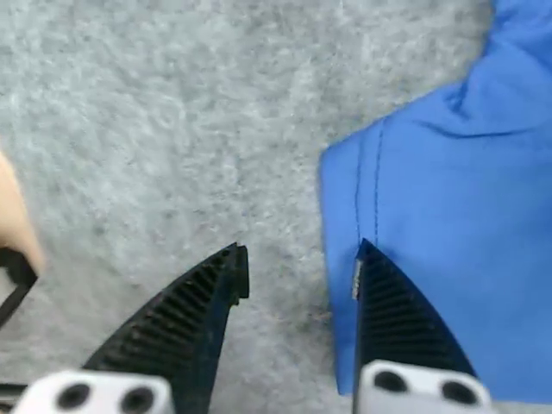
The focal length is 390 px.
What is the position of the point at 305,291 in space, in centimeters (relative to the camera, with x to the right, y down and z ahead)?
(1.2, 3.1, 13.7)

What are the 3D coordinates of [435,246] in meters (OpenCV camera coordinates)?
(0.051, 0.014, 0.121)

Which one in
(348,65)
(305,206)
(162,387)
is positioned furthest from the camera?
(305,206)

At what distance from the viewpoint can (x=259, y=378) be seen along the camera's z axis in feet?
0.526

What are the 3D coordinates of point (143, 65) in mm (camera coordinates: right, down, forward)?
(-35, -38, 110)

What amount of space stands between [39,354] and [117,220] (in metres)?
0.087

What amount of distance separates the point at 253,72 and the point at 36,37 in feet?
0.202

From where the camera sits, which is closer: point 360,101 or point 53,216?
point 360,101

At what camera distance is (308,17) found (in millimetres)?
98

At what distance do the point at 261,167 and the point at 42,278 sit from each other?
99 mm

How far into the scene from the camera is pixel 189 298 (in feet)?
0.336

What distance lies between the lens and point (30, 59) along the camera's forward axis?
0.113 metres

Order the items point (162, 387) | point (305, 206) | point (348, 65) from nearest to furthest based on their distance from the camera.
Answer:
point (162, 387), point (348, 65), point (305, 206)

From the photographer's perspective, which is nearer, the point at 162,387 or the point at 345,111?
the point at 162,387

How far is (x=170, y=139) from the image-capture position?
0.389 feet

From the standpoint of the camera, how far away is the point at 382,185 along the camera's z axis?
114 millimetres

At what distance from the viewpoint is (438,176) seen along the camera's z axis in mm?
111

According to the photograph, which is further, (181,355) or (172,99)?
(172,99)

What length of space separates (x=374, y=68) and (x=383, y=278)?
5.6cm

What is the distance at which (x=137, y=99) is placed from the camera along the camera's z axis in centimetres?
11.4

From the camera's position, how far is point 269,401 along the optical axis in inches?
6.53

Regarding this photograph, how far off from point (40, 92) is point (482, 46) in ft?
0.401

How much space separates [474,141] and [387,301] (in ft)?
0.159
